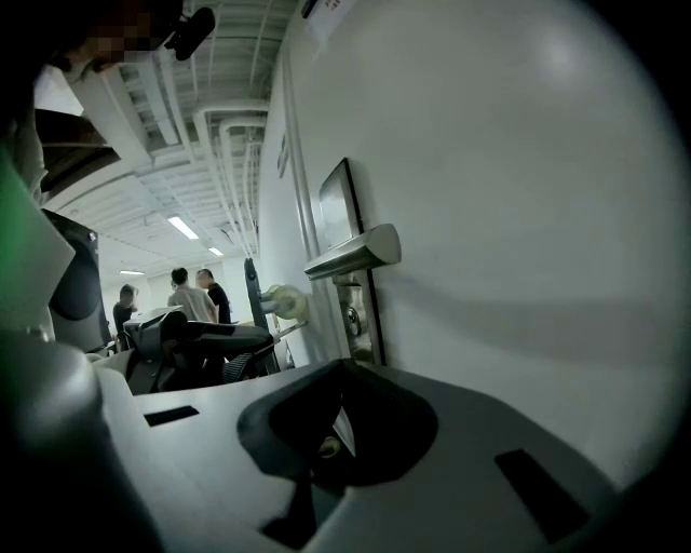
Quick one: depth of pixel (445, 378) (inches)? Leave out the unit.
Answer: 4.5
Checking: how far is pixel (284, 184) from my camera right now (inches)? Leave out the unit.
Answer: 21.4
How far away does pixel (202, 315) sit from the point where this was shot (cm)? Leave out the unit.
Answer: 130.4
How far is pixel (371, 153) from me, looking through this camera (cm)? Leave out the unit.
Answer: 13.7
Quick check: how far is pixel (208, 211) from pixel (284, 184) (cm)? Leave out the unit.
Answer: 265.2
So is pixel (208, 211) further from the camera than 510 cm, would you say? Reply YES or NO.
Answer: NO
